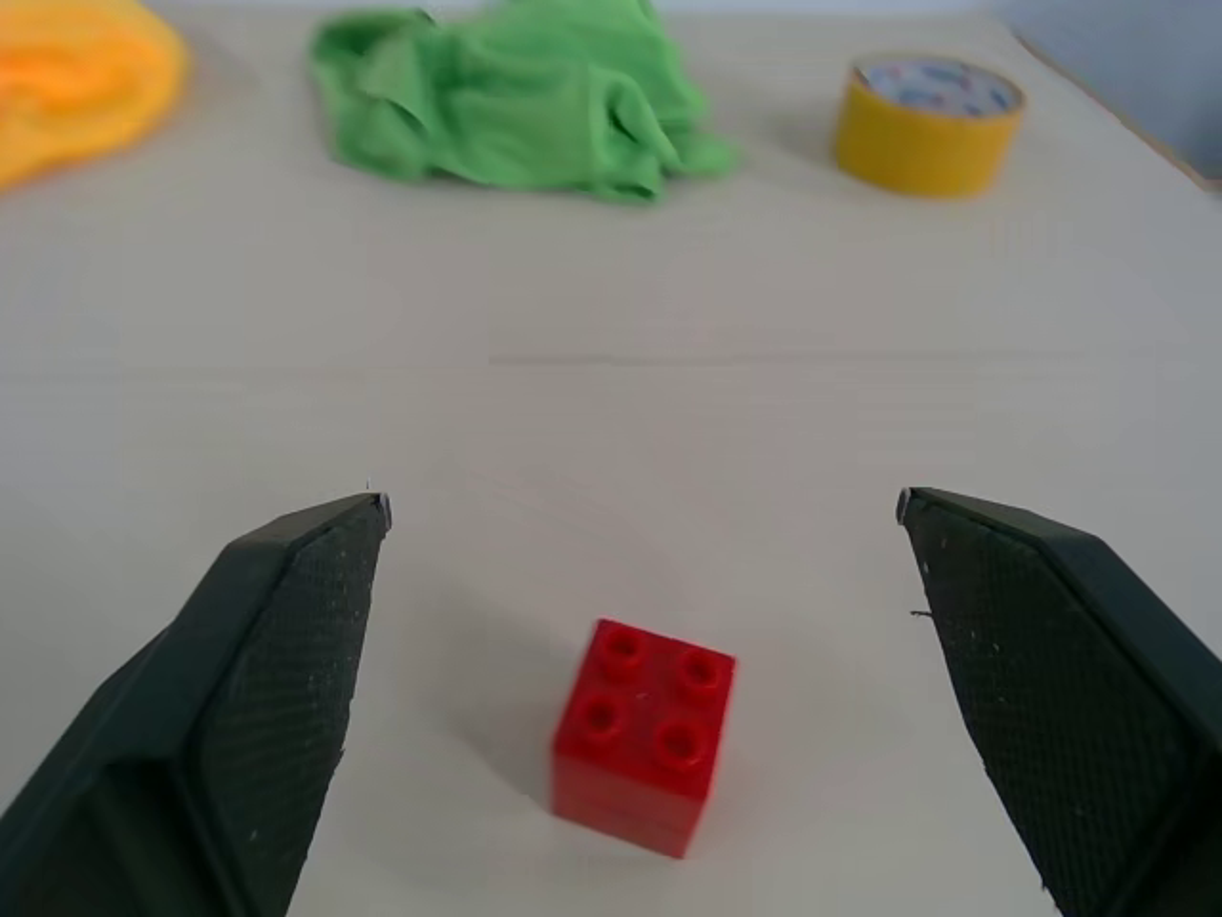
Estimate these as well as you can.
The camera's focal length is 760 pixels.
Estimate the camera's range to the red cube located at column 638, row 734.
15cm
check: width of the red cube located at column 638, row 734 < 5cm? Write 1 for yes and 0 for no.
1
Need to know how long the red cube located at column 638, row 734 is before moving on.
5cm
